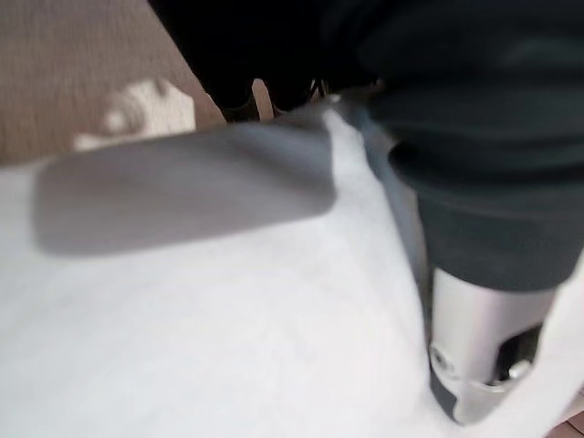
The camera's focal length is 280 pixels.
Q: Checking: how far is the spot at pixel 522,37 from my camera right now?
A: 3.8 in
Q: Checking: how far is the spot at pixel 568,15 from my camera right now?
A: 3.6 in
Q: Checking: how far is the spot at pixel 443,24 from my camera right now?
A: 4.2 in
